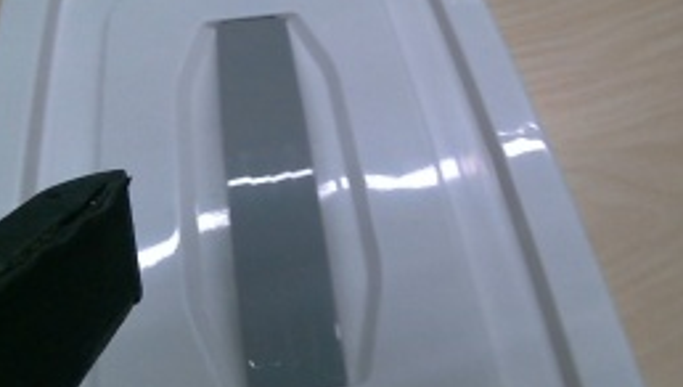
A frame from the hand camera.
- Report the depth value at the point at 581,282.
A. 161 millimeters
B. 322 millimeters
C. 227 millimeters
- A. 161 millimeters
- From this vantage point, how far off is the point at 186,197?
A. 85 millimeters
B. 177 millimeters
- B. 177 millimeters
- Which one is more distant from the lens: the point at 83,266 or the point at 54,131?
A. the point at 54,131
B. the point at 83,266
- A. the point at 54,131
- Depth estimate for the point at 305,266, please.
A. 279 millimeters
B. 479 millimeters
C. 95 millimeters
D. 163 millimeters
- D. 163 millimeters
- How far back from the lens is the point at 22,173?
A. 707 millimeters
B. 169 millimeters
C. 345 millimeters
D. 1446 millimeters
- B. 169 millimeters
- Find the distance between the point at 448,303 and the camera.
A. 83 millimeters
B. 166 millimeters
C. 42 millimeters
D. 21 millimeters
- B. 166 millimeters
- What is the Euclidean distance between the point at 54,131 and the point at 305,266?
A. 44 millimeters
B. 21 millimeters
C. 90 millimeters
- C. 90 millimeters
